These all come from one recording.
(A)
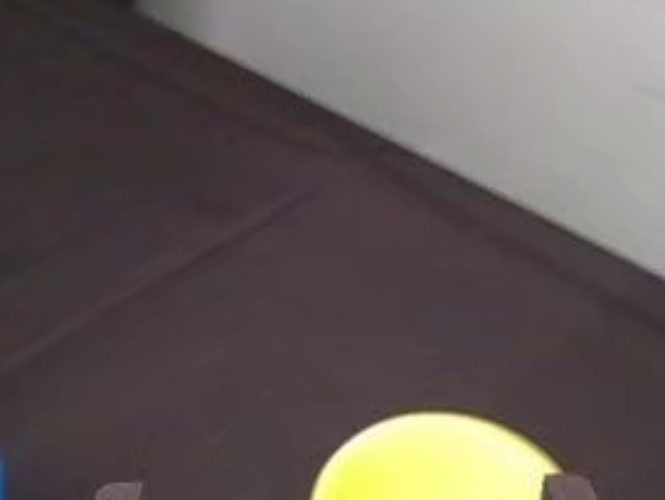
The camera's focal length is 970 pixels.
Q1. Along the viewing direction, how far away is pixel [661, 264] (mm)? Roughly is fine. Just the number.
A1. 770

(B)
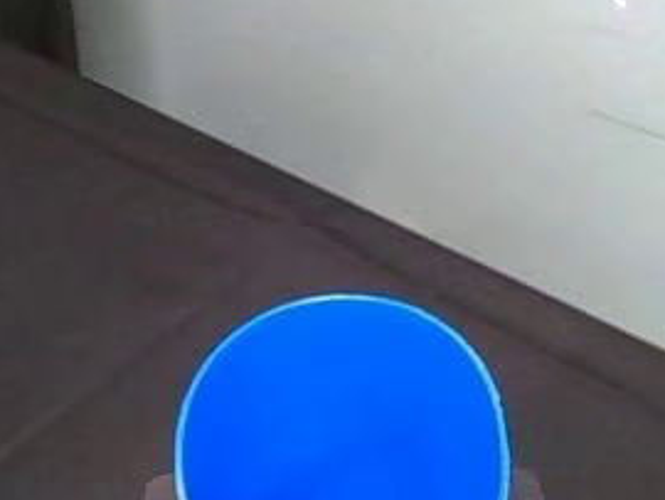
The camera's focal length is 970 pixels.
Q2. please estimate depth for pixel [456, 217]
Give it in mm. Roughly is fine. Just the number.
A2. 858

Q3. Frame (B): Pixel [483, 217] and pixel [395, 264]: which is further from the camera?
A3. pixel [483, 217]

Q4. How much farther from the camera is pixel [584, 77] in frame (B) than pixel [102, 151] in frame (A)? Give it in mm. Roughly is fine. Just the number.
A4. 190

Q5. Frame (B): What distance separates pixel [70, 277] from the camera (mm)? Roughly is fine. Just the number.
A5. 490

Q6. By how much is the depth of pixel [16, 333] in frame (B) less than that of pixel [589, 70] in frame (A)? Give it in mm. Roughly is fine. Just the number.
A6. 283

